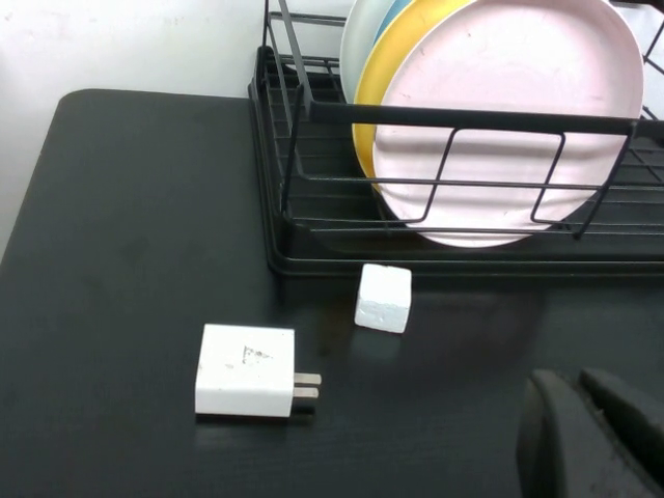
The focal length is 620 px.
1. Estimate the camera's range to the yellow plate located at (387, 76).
43.6 cm
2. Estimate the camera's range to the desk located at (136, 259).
44.8 cm
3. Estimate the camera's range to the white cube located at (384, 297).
41.4 cm
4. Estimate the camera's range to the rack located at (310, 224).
48.6 cm
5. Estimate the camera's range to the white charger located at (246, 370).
34.4 cm
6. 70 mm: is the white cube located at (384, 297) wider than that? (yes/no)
No
